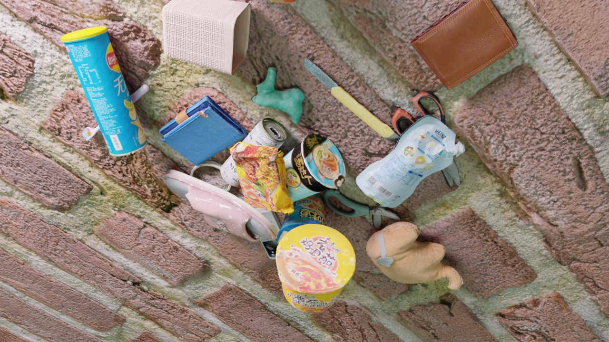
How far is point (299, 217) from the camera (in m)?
0.819
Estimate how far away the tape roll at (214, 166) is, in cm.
89.4
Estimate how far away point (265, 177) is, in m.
0.741
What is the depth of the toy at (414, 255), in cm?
92.6
